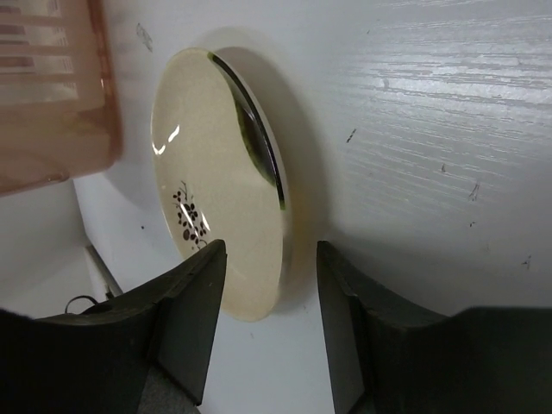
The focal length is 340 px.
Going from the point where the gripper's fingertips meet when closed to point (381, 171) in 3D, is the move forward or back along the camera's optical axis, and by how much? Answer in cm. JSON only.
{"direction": "back", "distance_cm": 3.4}

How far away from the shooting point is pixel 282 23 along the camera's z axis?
0.135 m

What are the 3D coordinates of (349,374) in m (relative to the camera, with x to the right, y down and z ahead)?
(0.015, 0.037, 0.074)

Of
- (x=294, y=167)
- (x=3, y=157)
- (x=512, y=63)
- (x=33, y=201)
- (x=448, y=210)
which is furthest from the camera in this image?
(x=33, y=201)

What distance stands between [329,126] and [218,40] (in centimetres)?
8.7

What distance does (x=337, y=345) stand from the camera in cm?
9.1

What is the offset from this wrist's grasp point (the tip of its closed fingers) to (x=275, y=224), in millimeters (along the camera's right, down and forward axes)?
(2, -9, 16)

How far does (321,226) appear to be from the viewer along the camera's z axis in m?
0.146

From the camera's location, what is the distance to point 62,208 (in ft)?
2.461

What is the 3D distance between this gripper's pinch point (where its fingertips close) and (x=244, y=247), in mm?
49

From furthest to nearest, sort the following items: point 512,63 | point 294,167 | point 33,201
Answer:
point 33,201 → point 294,167 → point 512,63

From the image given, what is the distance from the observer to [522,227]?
0.085 m

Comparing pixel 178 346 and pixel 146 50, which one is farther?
pixel 146 50

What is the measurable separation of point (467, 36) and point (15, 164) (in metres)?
0.347

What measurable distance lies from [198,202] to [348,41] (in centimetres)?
15.3

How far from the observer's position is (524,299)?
0.294 ft

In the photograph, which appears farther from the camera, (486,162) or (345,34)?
(345,34)

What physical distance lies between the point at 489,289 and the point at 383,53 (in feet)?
0.252

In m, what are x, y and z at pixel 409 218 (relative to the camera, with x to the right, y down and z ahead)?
(0.041, 0.005, 0.111)

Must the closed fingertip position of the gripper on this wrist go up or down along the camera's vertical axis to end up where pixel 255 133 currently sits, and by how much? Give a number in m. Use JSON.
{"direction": "up", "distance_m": 0.053}

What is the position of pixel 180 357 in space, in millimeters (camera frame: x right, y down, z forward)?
(-26, 39, 85)

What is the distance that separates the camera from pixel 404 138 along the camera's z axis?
0.347 feet

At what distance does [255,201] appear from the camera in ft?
0.575

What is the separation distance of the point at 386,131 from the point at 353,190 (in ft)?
0.086

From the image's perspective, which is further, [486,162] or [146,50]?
[146,50]

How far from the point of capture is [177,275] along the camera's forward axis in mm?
100

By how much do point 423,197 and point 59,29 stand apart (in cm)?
32.9
